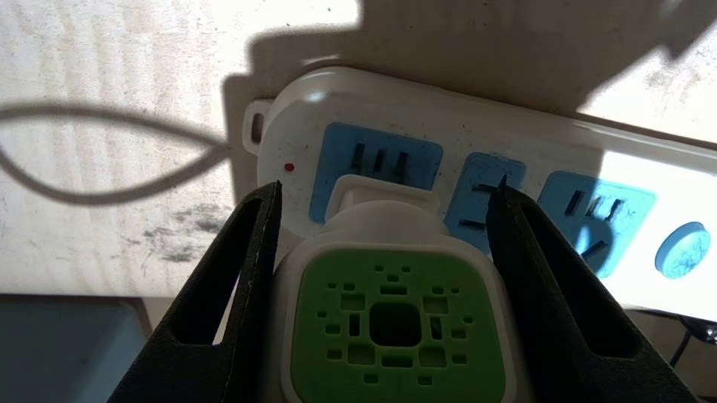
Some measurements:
If I'm looking through this camera, how far away is the point at 215,124? Use m. Number only. 0.178
What's the camera's distance to the point at 522,128? Use m. Number only. 0.156
If I'm looking through this camera, how far away is the point at 45,258? Use m. Number only. 0.212
Depth comparison between the point at 417,359 and the point at 163,199: which is farther? point at 163,199
What is the Euclidean distance between the point at 215,124 and the point at 45,258? Use m. Number only. 0.109
Along the viewing direction, how far away is the point at 316,170? Use m. Number only. 0.159
If you stretched a string from the point at 460,177 straight to the point at 522,128, how long would it be? Use m. Number only. 0.025
